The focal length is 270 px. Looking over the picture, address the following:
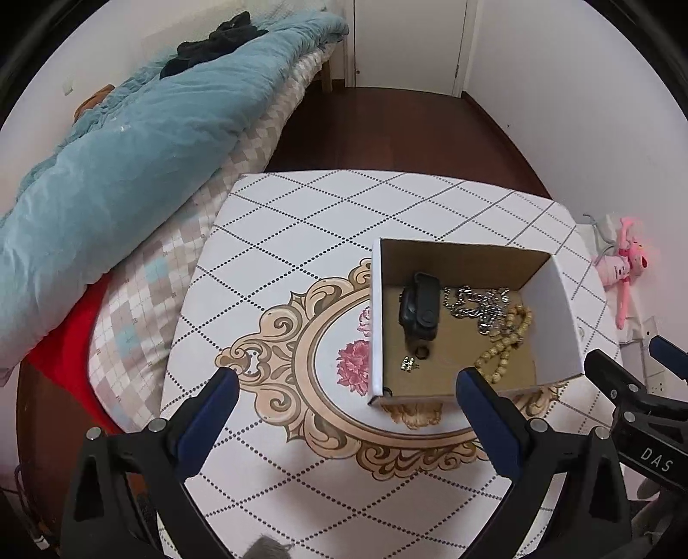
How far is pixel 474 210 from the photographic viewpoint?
315 millimetres

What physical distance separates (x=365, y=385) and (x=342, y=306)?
7.9 centimetres

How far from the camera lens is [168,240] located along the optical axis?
27.4cm

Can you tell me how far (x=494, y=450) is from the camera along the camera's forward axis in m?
0.068

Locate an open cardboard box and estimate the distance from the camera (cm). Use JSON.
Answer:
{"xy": [568, 318], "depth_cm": 17.0}

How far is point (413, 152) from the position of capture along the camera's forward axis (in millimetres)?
1125

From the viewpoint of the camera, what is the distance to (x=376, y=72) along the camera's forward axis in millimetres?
1475

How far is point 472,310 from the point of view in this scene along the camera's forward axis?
0.241m

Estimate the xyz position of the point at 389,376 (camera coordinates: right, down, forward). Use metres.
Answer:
(0.037, 0.073, 0.219)

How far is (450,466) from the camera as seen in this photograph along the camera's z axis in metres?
0.179

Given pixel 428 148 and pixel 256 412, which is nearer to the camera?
pixel 256 412

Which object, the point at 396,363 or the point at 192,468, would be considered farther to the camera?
the point at 396,363

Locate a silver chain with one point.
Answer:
(475, 305)

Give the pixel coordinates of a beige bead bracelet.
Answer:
(505, 344)

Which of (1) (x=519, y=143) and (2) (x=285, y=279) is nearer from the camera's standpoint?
(2) (x=285, y=279)

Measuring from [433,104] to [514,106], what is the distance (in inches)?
25.65

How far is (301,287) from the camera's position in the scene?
26.3 cm

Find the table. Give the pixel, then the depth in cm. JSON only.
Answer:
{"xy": [301, 224], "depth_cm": 30.4}

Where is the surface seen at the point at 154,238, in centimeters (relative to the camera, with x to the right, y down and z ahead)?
(-24.5, -6.9, 26.7)

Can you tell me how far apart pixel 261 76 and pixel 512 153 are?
4.549 feet

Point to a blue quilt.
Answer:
(129, 142)

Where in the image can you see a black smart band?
(419, 308)

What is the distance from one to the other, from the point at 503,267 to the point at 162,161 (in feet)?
1.286
